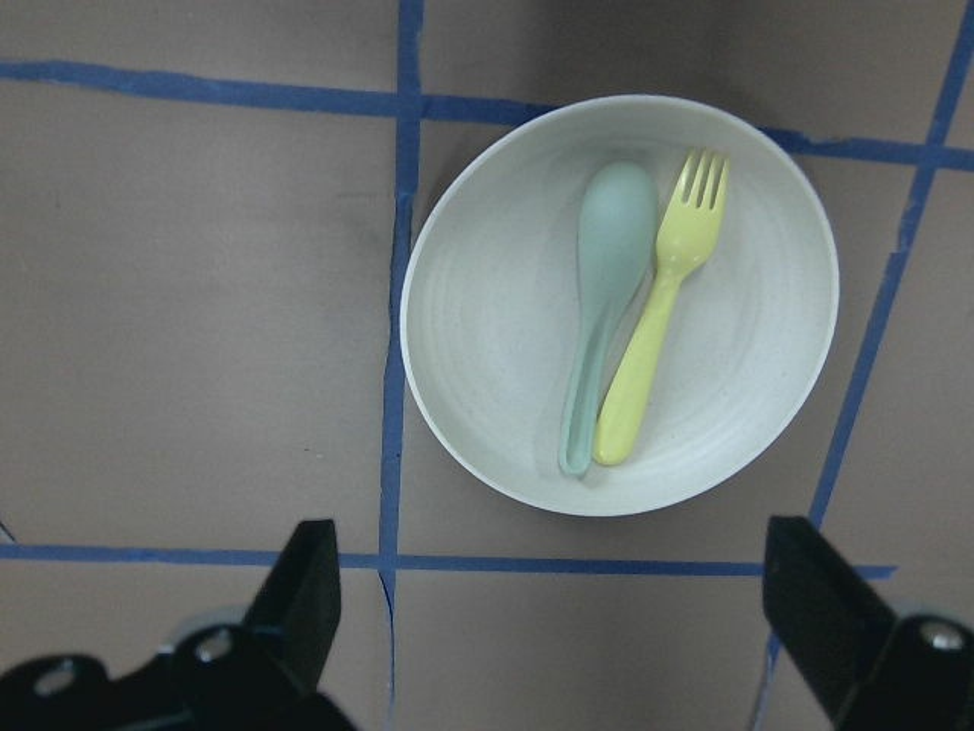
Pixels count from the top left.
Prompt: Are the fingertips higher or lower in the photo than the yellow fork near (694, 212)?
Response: In the photo, the fingertips appear lower than the yellow fork near (694, 212).

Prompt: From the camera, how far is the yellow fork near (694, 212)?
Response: Maybe 31.1 cm.

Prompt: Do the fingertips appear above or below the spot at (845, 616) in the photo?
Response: In the photo, the fingertips are above the spot at (845, 616).

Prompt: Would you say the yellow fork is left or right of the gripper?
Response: The yellow fork? right.

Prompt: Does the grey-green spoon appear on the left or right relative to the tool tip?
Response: Right, that's it.

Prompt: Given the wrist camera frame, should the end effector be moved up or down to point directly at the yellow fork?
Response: That's a move up.

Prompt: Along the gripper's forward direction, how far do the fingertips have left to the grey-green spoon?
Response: About 17.4 cm, forward only.

